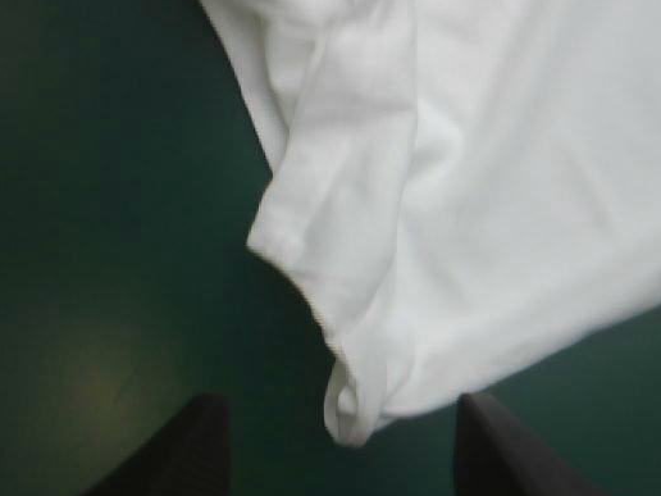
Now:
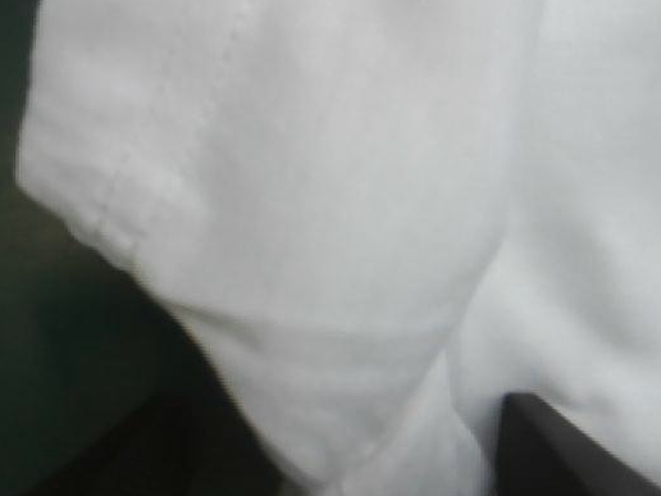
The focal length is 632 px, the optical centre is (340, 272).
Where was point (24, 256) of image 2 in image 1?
[237, 286]
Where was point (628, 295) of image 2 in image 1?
[470, 300]
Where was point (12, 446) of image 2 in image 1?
[220, 370]
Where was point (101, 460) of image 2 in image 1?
on the gripper
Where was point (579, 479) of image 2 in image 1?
on the gripper
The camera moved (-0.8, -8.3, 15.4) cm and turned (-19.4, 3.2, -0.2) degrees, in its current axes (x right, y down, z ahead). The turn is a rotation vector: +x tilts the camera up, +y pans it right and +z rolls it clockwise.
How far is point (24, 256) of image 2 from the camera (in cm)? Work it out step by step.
Match in image 1: (237, 286)
Lens distortion: small
Corrected for the turn = (237, 286) rotated by (19.4, -3.2, 0.2) degrees = (194, 63)
Parallax in y = 63 - 256 = -193 px
Pixels from centre = 63 - 272 = -209 px
Depth = (focal length * move down - pixels from centre * move ahead) / parallax = (632 * (-8.3) - (-209) * 15.4) / (-193) = (-5245.6 - (-3218.6)) / (-193) = -2027 / (-193) = 10.5 cm
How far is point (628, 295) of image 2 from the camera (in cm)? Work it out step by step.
Match in image 1: (470, 300)
Lens distortion: small
Corrected for the turn = (470, 300) rotated by (19.4, -3.2, 0.2) degrees = (438, 82)
Parallax in y = 82 - 295 = -213 px
Pixels from centre = 82 - 272 = -190 px
Depth = (focal length * move down - pixels from centre * move ahead) / parallax = (632 * (-8.3) - (-190) * 15.4) / (-213) = (-5245.6 - (-2926)) / (-213) = -2319.6 / (-213) = 10.9 cm
